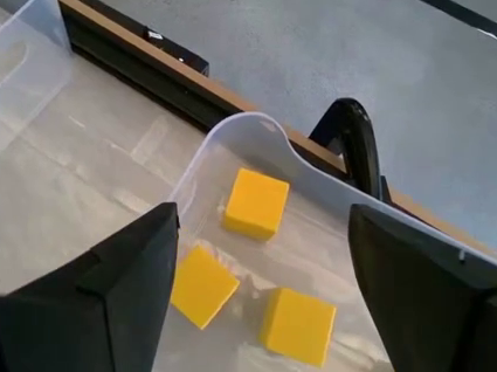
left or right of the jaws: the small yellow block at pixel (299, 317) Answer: right
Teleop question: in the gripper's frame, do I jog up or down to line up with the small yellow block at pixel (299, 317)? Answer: down
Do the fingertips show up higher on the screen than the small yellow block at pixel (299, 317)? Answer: yes
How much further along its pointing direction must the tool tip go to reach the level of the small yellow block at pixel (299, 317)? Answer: approx. 2.1 in
